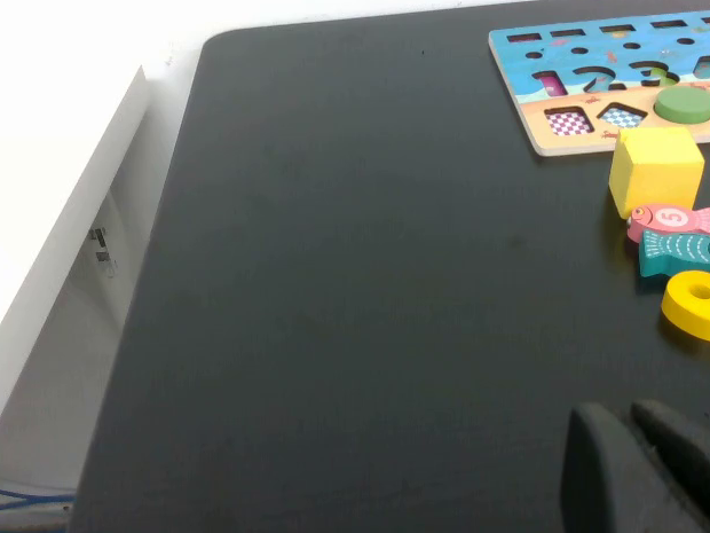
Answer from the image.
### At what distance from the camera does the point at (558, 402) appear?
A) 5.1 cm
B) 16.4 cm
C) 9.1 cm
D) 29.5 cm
D)

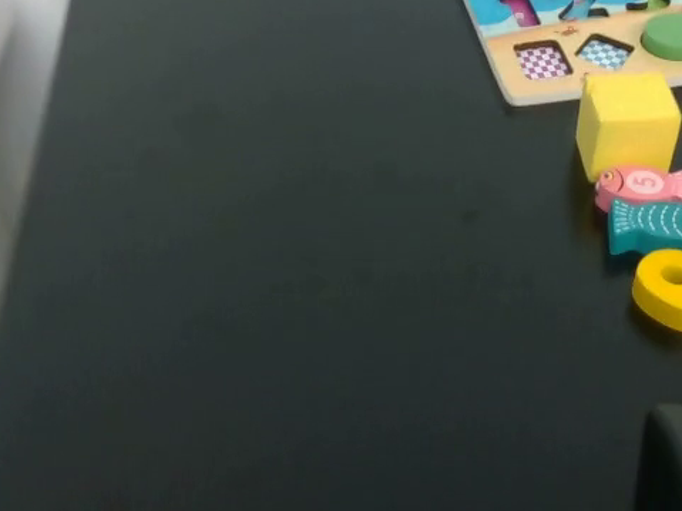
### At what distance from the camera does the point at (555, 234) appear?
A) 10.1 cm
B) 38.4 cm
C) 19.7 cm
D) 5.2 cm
B)

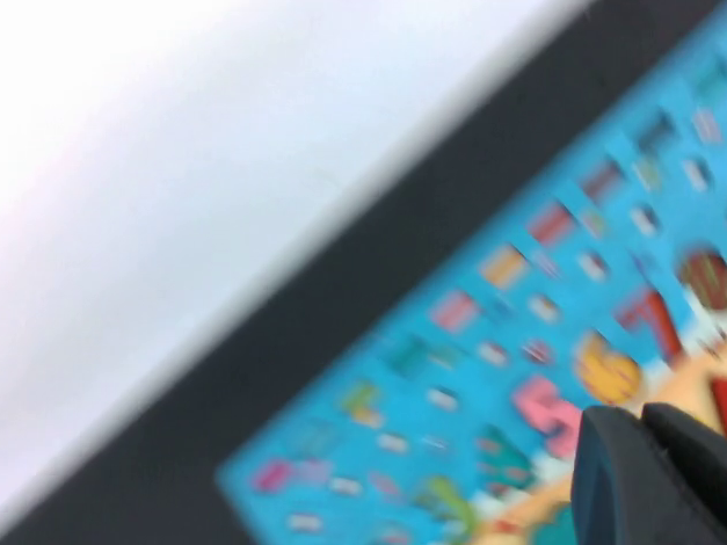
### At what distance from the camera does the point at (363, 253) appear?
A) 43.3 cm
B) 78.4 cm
A)

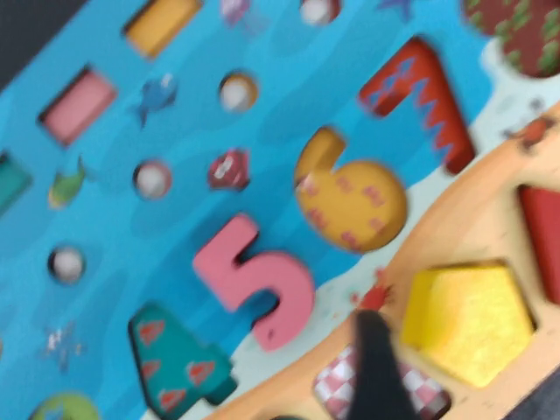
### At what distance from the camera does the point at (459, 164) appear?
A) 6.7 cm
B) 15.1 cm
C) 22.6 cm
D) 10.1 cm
B)

